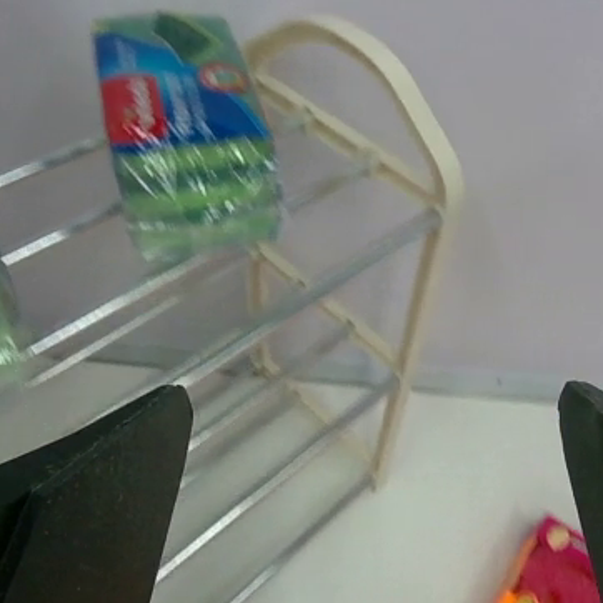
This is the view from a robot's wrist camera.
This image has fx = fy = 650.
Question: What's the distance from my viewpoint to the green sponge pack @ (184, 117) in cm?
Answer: approximately 29.1 cm

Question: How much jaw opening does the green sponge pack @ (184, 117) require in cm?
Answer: approximately 6.8 cm

